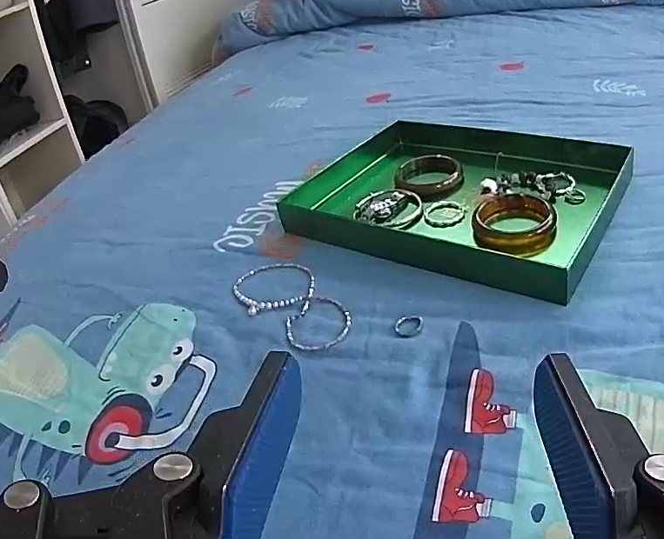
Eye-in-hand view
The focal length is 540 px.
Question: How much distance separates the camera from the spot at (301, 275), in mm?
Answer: 486 mm.

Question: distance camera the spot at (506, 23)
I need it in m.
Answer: 1.169 m.

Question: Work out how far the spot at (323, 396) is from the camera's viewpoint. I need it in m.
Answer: 0.370 m.

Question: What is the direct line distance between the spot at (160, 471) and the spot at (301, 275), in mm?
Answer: 405 mm.

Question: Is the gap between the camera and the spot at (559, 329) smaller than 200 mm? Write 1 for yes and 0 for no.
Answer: 0

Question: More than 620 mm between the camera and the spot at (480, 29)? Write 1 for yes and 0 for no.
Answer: 1

